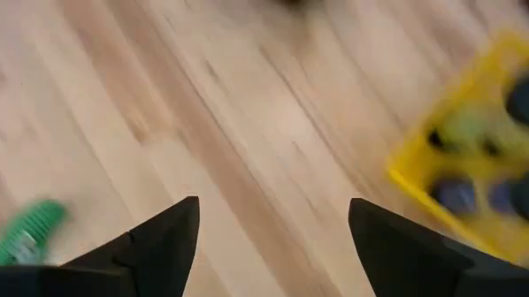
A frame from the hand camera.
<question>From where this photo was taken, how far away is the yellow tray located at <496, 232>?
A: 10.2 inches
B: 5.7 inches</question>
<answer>A</answer>
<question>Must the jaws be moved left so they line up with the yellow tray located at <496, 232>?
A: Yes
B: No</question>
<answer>B</answer>
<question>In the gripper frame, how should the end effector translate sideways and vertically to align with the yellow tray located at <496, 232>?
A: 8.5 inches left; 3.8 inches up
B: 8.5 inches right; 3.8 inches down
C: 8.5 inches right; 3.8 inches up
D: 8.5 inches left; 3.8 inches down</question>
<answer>B</answer>
